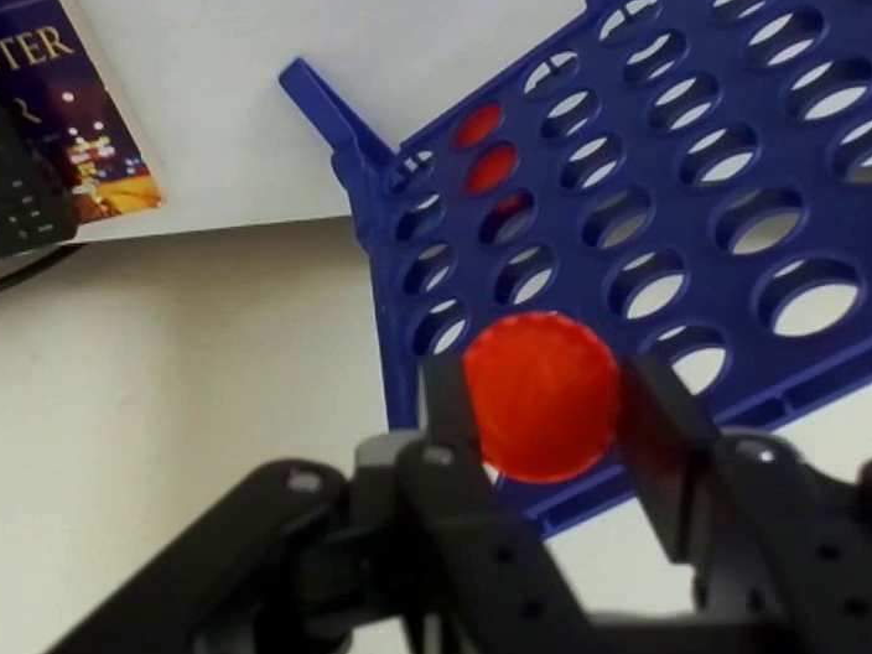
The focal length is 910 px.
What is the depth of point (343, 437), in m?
0.44
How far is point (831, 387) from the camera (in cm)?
21.9
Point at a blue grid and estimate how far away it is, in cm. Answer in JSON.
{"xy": [800, 157], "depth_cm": 25.0}
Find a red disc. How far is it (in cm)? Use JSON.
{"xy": [538, 401], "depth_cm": 16.2}
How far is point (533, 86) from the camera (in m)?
0.36
